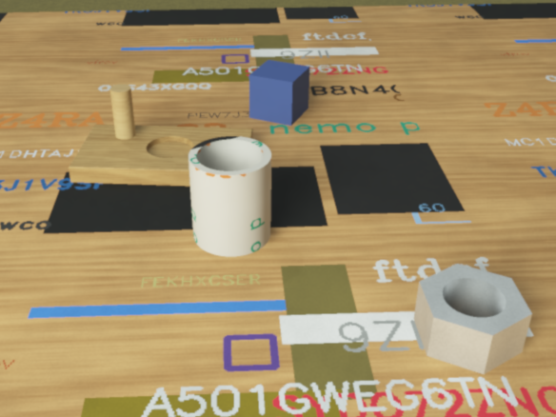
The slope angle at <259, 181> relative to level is 90°.
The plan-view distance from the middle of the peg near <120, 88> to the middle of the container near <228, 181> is 11.4 centimetres.
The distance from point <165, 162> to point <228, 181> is 9.2 centimetres.
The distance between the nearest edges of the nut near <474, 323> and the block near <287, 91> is 18.8 centimetres.
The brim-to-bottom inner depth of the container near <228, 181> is 4.3 centimetres.
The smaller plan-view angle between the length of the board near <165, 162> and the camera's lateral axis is 3°.
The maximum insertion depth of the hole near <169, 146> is 0.4 centimetres.
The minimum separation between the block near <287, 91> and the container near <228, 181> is 11.0 centimetres.
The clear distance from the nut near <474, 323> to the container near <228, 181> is 8.3 centimetres.
